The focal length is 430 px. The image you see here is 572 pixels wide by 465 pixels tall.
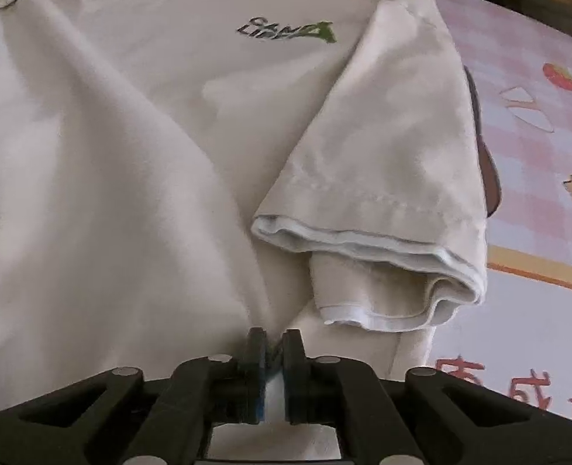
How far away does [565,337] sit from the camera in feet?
0.584

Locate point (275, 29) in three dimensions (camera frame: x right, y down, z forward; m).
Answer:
(-0.007, -0.146, 0.290)

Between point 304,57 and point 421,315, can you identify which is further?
point 304,57

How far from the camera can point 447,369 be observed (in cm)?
16.6

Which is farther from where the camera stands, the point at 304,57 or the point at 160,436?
the point at 304,57

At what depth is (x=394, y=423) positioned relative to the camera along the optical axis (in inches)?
2.63

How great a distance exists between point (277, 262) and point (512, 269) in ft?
0.388

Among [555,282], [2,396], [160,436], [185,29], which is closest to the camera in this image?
[160,436]

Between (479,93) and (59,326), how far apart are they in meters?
0.291

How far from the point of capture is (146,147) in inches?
6.98

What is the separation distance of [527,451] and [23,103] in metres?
0.264

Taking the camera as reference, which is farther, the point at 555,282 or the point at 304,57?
the point at 304,57

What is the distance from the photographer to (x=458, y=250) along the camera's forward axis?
16.3 cm

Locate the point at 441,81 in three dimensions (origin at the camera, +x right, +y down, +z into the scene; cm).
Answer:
(9.6, -9.3, 24.5)

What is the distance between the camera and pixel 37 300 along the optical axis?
0.492 feet

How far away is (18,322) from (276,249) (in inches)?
4.33

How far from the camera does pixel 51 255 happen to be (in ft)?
0.528

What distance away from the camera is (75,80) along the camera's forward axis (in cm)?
22.6

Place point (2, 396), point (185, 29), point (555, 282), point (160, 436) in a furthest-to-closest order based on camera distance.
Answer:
point (185, 29) > point (555, 282) > point (2, 396) > point (160, 436)

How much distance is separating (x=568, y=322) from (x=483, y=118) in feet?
0.478

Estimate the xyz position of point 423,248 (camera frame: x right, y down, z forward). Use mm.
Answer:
(53, 6, 164)

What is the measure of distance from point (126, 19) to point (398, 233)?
271 mm

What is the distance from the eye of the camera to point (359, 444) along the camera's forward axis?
0.061 metres
